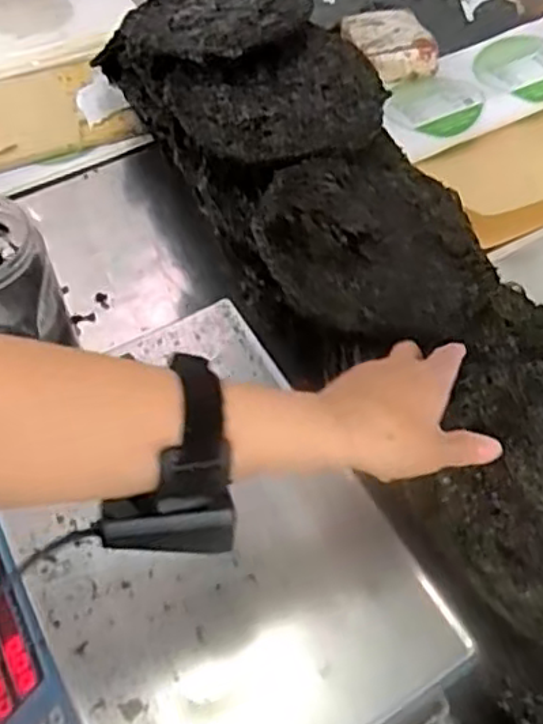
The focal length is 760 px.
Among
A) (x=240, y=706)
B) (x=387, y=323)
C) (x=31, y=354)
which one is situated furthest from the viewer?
(x=387, y=323)

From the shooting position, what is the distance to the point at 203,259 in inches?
37.20

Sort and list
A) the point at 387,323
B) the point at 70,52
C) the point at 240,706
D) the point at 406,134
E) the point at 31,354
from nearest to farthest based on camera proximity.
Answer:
1. the point at 31,354
2. the point at 240,706
3. the point at 387,323
4. the point at 406,134
5. the point at 70,52

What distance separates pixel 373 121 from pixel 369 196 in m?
0.088

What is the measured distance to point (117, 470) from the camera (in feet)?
1.179

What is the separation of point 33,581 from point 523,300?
42.7 centimetres

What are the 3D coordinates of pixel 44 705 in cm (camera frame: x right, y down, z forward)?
(-14.5, 22.0, 52.1)

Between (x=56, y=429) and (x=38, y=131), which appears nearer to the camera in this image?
(x=56, y=429)

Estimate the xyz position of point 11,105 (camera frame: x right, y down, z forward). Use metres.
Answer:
(-0.357, -0.357, 1.054)

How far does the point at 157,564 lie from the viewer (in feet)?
1.735

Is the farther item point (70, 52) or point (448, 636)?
point (70, 52)

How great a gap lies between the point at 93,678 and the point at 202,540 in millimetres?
150

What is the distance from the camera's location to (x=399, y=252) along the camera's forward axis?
603 millimetres

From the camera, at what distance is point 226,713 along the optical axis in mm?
474

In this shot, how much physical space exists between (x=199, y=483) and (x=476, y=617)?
250 mm

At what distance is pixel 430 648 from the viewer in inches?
19.44

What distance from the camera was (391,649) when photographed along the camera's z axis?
1.620 feet

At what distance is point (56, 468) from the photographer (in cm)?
34.8

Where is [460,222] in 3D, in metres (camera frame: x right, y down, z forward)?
(0.166, -0.123, 0.651)

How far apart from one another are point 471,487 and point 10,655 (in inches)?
13.18

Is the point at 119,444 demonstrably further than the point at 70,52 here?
No

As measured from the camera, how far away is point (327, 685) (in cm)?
48.4
